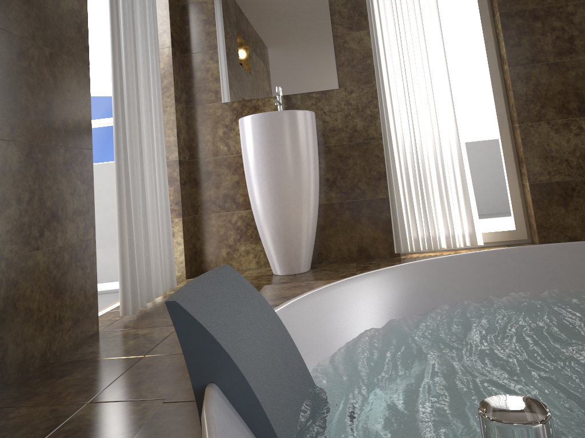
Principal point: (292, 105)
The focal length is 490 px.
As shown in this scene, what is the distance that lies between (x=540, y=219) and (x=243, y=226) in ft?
5.85

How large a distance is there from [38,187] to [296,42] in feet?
6.33

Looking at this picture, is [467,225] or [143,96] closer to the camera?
[143,96]

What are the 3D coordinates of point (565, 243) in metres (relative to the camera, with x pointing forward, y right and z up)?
(1.63, 0.90, -0.46)

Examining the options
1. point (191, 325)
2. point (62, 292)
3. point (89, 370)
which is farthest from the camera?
point (62, 292)

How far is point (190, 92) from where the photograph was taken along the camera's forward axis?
10.8 ft

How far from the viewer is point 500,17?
10.2 ft

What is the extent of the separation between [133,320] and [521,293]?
1.50m

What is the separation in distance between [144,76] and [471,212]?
200 cm

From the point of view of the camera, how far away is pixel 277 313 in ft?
3.69

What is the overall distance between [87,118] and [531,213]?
251 centimetres

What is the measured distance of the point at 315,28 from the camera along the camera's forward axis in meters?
3.23

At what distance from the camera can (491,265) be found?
160cm

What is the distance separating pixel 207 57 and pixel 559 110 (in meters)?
2.23

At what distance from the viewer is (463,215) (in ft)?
9.68

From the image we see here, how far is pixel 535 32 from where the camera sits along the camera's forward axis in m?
3.06

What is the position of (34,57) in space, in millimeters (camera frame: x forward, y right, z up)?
(1730, -904, 170)

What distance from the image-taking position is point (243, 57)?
327 cm

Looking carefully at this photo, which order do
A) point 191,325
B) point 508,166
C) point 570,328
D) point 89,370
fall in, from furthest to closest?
point 508,166
point 89,370
point 570,328
point 191,325

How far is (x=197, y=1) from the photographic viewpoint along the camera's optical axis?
3379 millimetres

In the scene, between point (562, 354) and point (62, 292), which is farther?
point (62, 292)

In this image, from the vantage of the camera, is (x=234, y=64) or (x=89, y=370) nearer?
(x=89, y=370)

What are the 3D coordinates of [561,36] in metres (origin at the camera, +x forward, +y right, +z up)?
(3.03, 1.66, 0.43)
